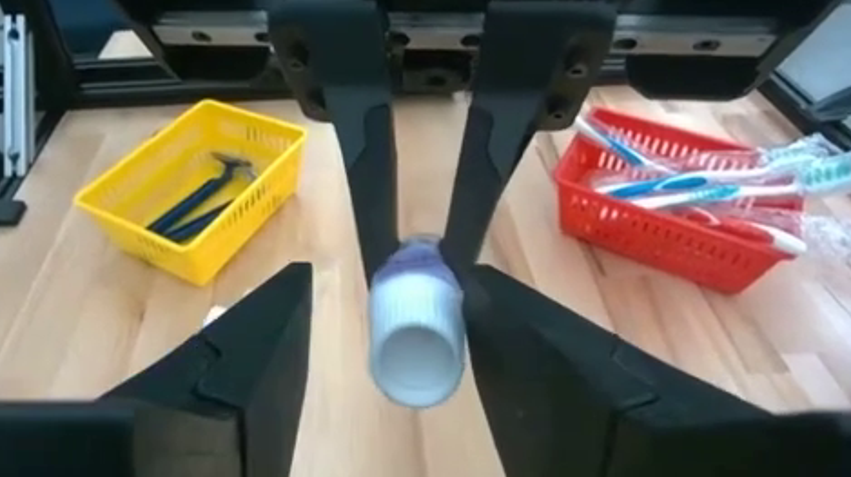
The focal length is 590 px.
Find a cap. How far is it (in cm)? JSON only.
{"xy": [414, 300], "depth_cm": 9.9}
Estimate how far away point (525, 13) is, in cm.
13.4
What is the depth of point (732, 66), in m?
0.166
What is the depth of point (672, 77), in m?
0.175
